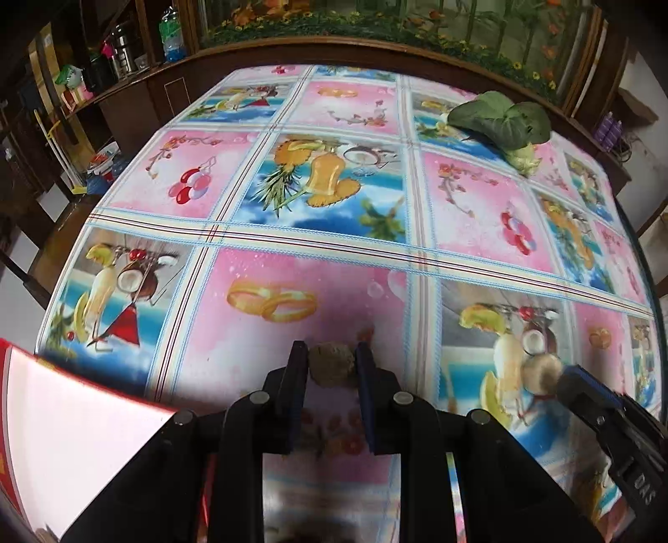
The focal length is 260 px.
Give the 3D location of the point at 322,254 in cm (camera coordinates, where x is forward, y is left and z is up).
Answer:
(15.8, 0.6, 1.7)

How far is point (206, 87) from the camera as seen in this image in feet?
2.73

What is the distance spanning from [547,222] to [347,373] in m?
0.25

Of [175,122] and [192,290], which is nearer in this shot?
[192,290]

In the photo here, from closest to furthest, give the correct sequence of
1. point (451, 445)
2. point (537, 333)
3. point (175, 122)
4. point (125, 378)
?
point (451, 445), point (125, 378), point (537, 333), point (175, 122)

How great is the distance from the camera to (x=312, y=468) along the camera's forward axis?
10.2 cm

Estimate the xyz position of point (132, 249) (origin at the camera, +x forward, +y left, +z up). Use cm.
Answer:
(15.3, 15.2, 2.6)

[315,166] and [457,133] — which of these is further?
[457,133]

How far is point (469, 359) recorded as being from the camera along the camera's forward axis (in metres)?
0.13

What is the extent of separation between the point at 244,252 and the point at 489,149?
30.2 cm

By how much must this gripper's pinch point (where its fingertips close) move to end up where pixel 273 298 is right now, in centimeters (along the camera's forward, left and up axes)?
(1.3, 3.3, 2.6)

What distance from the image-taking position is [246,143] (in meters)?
0.21

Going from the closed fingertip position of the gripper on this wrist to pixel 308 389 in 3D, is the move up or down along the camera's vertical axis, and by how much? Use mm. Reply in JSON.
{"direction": "down", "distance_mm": 19}

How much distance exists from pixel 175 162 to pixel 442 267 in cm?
25.2

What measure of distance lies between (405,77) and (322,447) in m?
0.45

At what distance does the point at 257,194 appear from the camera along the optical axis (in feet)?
0.59

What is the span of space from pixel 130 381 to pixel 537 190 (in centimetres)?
41.6

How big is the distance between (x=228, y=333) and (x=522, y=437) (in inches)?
7.48

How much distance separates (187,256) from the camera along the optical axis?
0.15 metres

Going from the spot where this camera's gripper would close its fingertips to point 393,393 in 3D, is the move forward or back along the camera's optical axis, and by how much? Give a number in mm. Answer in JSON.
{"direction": "back", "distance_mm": 49}

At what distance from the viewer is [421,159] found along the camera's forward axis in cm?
21.3

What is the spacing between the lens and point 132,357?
4.72 inches

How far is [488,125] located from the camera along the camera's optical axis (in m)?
0.21

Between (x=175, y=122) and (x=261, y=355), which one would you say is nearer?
(x=261, y=355)

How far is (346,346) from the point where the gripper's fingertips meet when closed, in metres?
0.008

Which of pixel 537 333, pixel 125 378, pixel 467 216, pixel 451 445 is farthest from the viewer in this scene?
pixel 467 216

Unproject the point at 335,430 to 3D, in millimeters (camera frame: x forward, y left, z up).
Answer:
(113, -2, -73)
